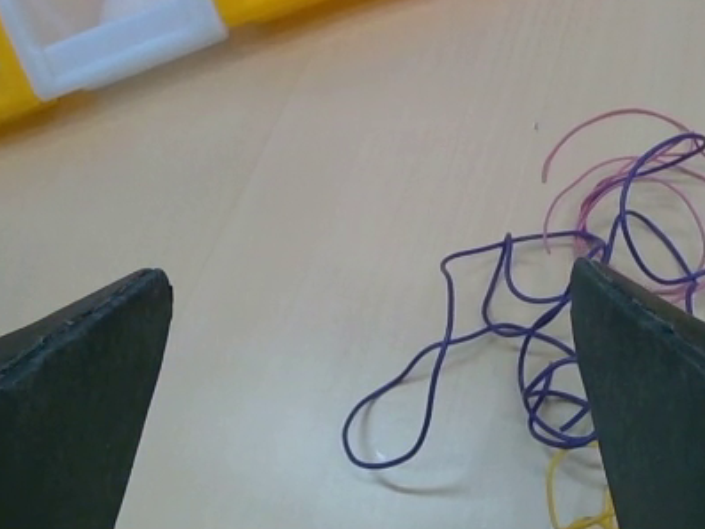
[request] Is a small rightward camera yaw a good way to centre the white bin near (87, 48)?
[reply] no
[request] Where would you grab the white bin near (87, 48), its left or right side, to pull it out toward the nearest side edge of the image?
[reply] left
